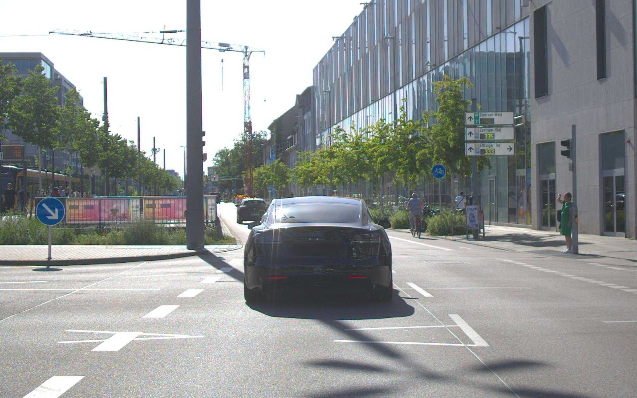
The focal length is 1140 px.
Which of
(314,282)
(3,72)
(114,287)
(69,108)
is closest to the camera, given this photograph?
(314,282)

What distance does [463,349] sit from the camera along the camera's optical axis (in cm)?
1064

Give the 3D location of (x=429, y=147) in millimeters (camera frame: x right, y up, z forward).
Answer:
(5672, 2386, 57159)

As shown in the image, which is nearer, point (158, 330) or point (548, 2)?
point (158, 330)

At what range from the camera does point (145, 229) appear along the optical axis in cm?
3462

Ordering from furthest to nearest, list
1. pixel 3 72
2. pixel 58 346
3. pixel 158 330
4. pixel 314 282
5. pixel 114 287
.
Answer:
pixel 3 72, pixel 114 287, pixel 314 282, pixel 158 330, pixel 58 346

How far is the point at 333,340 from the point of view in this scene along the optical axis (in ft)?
37.2

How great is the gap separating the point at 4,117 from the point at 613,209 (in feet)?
68.0

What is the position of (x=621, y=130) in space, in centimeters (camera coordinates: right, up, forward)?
(1030, 217, 3843)

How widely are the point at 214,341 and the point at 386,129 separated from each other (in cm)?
5681

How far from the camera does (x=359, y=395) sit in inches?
328

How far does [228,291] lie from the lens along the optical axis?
17.4 m

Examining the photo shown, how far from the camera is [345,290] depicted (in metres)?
14.0

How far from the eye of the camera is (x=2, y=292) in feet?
56.6

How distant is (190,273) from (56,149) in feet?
84.3

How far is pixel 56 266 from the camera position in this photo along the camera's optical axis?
920 inches

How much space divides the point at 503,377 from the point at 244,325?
4258mm

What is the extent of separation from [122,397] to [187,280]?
11683 mm

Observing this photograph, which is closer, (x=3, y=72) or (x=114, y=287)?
(x=114, y=287)

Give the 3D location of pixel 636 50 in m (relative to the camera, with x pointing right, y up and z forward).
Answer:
(10.38, 4.65, 36.88)

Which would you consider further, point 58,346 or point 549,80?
point 549,80

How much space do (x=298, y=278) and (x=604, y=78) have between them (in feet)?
93.5

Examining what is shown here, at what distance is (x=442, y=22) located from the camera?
228 feet
